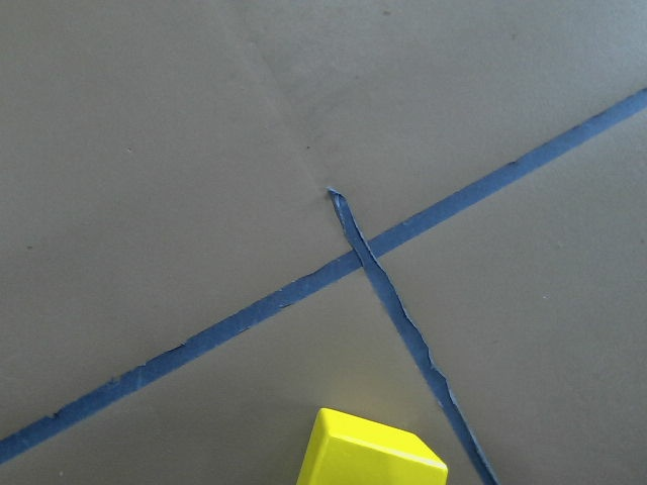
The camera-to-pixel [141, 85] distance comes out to 24.7 centimetres.
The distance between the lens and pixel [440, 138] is 25.2 centimetres.
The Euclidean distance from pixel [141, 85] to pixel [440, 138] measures 16.1 centimetres.
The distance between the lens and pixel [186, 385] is 22.4 centimetres.
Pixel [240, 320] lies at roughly 23.0 centimetres from the camera.
